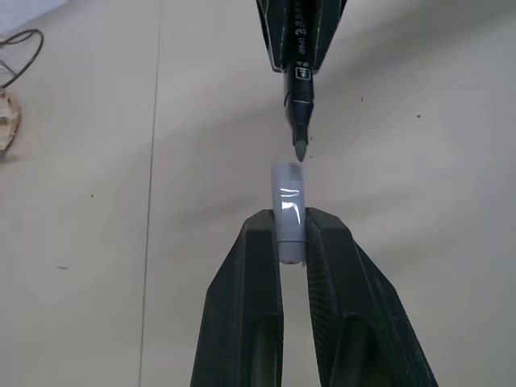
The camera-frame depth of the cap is 9 centimeters.
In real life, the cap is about 3 centimeters long.
